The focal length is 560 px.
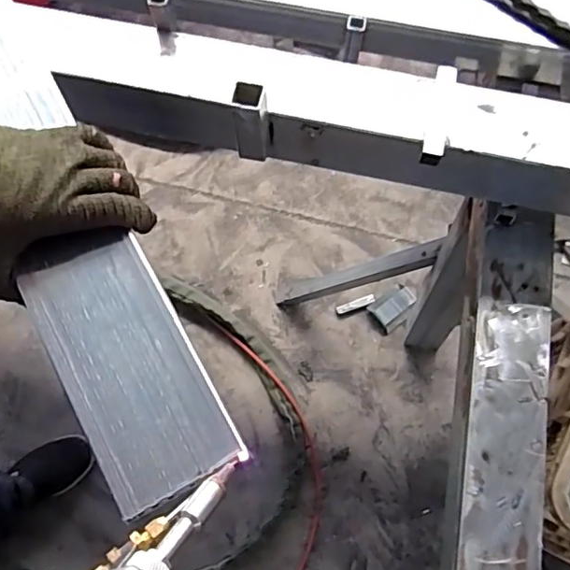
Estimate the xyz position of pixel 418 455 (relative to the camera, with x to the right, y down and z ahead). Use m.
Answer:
(0.283, 0.363, 1.162)

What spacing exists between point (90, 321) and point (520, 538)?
1.472 ft

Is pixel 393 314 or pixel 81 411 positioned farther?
pixel 393 314

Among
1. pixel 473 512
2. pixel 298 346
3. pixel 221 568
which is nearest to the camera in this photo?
pixel 473 512

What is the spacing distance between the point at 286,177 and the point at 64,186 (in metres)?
1.001

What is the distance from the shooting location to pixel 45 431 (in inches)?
46.71

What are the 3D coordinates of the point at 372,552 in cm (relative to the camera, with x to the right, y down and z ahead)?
(17.8, 54.3, 108.9)

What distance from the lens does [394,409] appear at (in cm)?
119.7

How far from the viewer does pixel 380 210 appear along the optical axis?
1.374m

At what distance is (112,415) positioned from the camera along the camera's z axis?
40.9cm

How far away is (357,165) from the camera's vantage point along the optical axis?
637mm

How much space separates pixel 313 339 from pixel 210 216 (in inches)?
15.62

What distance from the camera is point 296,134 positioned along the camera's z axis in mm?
616

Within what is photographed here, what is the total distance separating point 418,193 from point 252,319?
1.641ft

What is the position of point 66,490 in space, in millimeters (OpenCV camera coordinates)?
(-460, 432, 1144)

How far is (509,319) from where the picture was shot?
0.609m

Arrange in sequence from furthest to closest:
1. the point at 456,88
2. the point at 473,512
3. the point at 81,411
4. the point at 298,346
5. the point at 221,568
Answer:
the point at 298,346, the point at 221,568, the point at 456,88, the point at 473,512, the point at 81,411

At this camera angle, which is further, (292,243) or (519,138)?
(292,243)

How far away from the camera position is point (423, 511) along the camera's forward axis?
1.119m

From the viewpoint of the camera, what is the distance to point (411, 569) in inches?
42.48

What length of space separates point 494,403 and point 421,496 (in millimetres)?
637

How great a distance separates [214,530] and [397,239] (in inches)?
30.50

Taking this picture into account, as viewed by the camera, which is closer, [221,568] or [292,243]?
[221,568]
